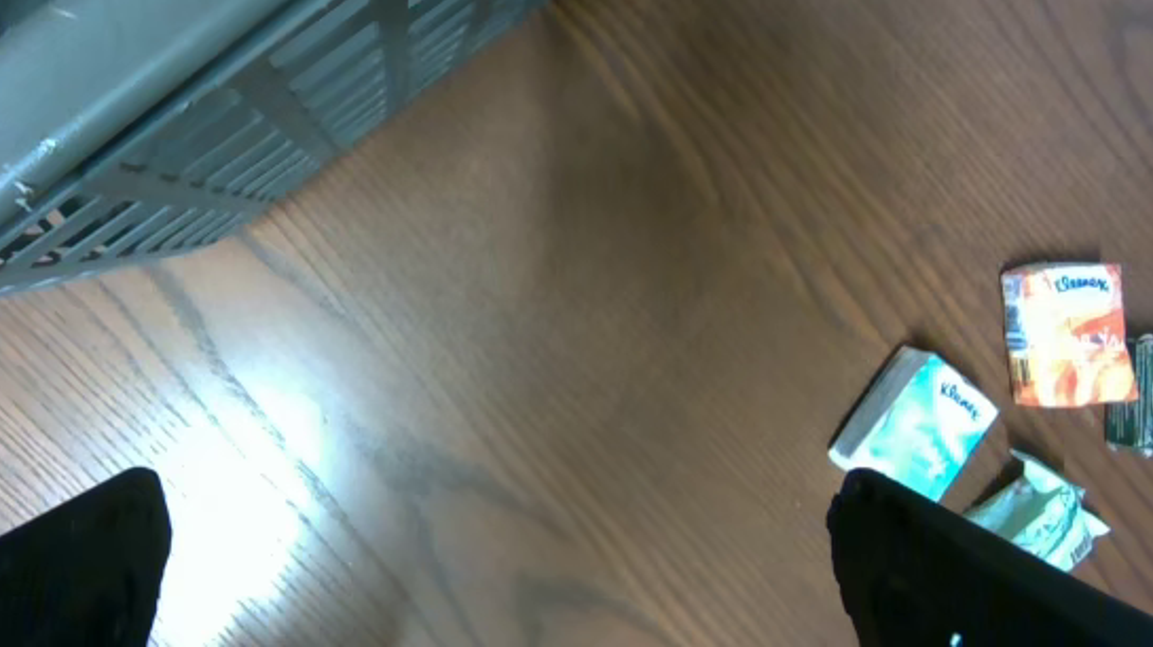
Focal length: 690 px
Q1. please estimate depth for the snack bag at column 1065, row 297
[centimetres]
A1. The snack bag at column 1065, row 297 lies at roughly 35.4 cm from the camera.

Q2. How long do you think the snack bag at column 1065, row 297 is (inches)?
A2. The longest side of the snack bag at column 1065, row 297 is approximately 2.9 in.

